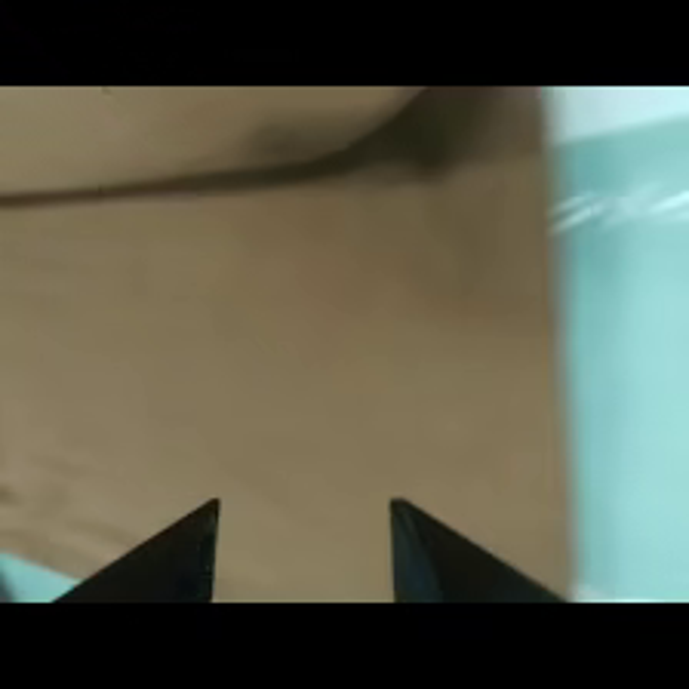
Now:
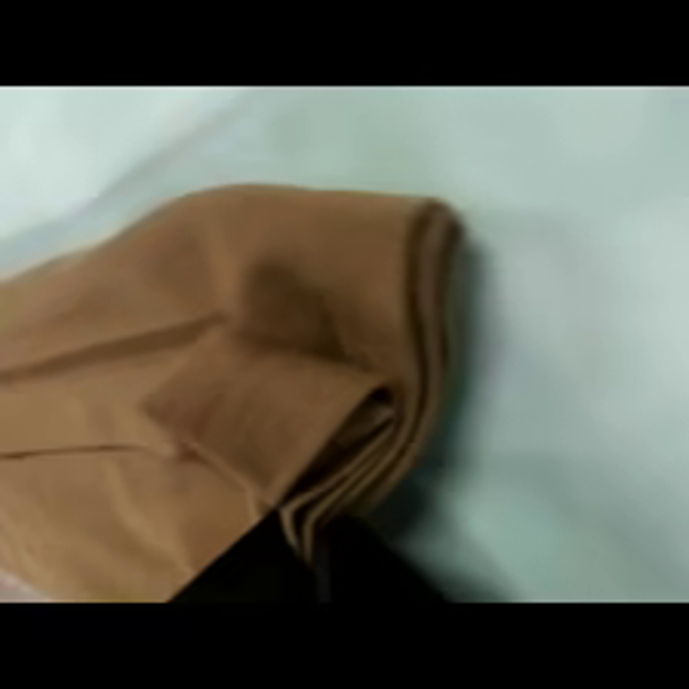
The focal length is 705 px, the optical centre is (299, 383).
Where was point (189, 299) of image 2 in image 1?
out of view
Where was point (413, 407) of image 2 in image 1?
out of view
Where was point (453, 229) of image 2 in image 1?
out of view
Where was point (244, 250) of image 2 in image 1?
out of view
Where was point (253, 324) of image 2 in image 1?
out of view
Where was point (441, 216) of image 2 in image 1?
out of view
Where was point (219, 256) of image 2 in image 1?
out of view
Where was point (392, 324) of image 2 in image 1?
out of view
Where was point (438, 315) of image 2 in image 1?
out of view
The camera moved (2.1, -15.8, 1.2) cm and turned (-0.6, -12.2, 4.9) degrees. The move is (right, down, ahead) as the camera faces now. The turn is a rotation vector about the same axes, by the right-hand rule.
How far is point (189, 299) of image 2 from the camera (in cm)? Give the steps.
Same point in image 1: out of view, so can't triangulate
Depth by eye ≈ 19.8 cm
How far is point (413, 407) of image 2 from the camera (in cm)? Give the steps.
Same point in image 1: out of view, so can't triangulate
Depth by eye ≈ 16.6 cm
